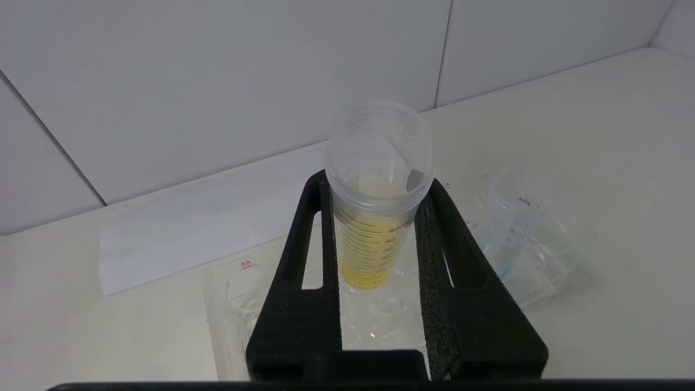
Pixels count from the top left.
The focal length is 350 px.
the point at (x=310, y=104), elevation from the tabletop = 51 mm.
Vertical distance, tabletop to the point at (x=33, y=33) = 167 mm.
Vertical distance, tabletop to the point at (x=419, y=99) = 20 mm.
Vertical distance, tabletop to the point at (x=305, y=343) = 194 mm.
